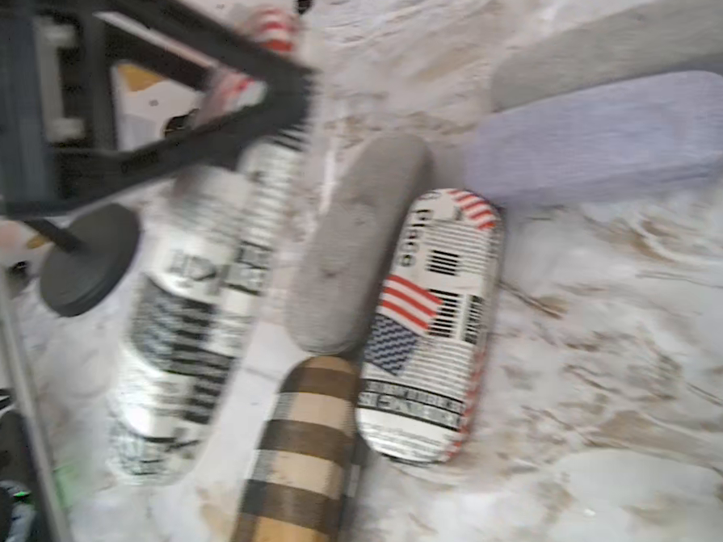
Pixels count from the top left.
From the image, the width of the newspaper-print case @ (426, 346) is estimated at 2.6 inches.
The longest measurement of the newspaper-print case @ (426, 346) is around 6.2 inches.
